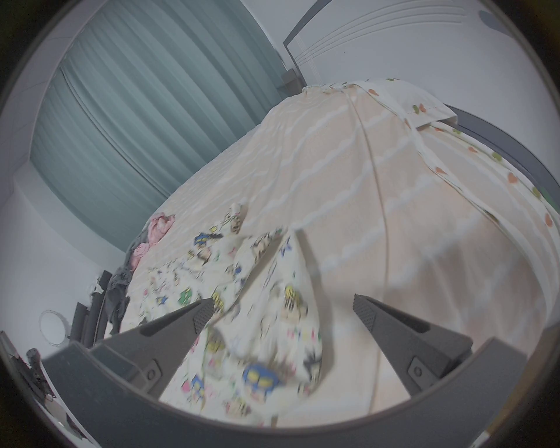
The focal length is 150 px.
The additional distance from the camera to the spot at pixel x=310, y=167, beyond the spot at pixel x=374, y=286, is 12.5 centimetres.
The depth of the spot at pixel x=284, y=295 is 16.9 centimetres.
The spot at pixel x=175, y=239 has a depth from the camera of 50.6 centimetres.
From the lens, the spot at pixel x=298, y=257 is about 18.7 centimetres away.
